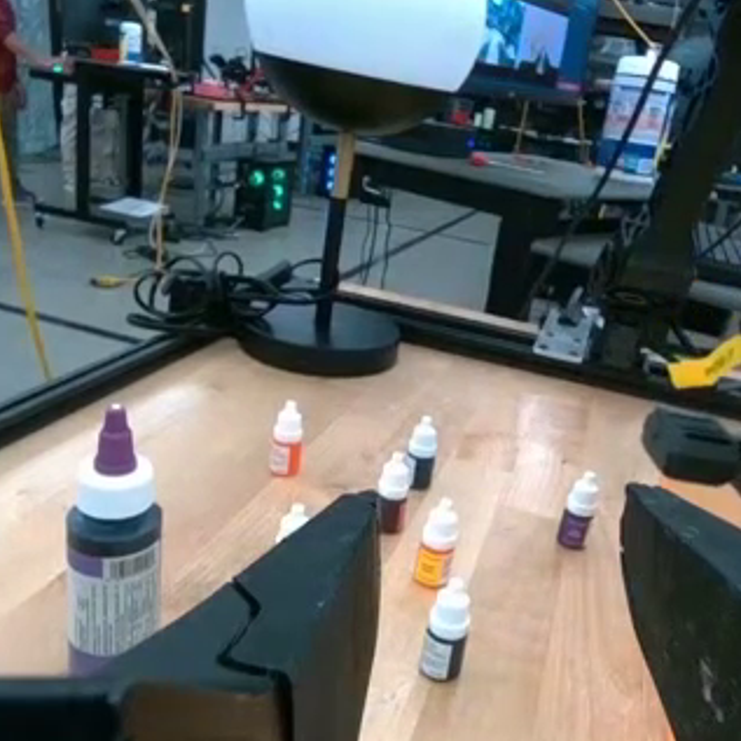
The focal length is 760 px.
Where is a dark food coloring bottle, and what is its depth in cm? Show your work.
Location: (583, 503)
Edges: (567, 548), (592, 472)
Apparent size = √((592 − 567)² + (548 − 472)²) = 80 px
True size ≈ 4.9 cm
Distance = focal length × true size / apparent size = 760 × 4.9 / 80 = 46.6 cm
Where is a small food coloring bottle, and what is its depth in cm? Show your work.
Location: (442, 529)
Edges: (428, 584), (448, 498)
Apparent size = √((448 − 428)² + (584 − 498)²) = 88 px
True size ≈ 4.7 cm
Distance = focal length × true size / apparent size = 760 × 4.7 / 88 = 40.6 cm
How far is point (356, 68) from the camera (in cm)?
56.7
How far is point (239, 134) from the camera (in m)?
4.710
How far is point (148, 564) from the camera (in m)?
0.289
